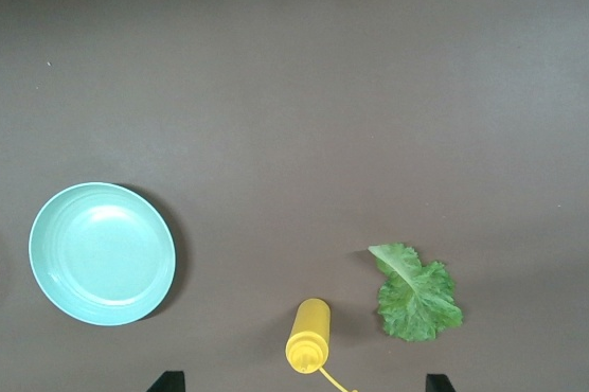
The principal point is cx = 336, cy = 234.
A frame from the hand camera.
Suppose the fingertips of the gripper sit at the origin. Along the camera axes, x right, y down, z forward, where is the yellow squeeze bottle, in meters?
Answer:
(-0.019, 0.054, 0.283)
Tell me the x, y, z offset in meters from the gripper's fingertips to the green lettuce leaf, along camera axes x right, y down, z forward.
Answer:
(0.123, 0.042, 0.408)
